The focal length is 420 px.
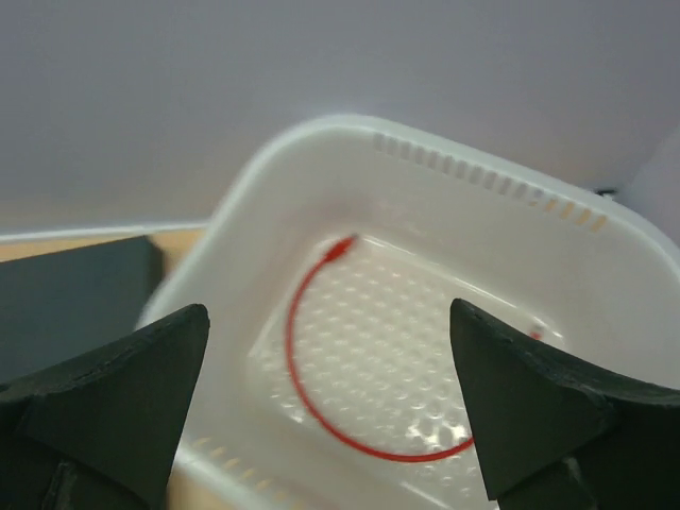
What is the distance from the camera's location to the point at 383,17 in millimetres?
270

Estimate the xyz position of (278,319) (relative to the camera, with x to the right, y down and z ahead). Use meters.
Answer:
(-0.064, 0.062, 0.424)

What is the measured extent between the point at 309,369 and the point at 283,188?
0.589 feet

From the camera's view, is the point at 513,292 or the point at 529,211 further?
the point at 513,292

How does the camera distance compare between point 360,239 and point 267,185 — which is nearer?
point 267,185

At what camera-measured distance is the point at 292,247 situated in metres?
0.400

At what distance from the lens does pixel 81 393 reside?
0.078 meters

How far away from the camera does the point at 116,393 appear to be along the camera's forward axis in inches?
3.55

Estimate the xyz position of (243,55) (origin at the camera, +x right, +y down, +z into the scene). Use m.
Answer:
(-0.069, -0.143, 0.295)

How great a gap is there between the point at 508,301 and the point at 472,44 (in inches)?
9.81

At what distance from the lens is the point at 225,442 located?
0.286m

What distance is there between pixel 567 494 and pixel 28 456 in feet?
0.298

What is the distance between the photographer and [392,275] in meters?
0.446

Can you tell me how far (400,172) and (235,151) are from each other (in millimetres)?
153

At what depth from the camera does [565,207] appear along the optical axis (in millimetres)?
327

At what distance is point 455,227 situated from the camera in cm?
41.5

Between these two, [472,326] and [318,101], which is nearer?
[472,326]

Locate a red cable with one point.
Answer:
(303,398)
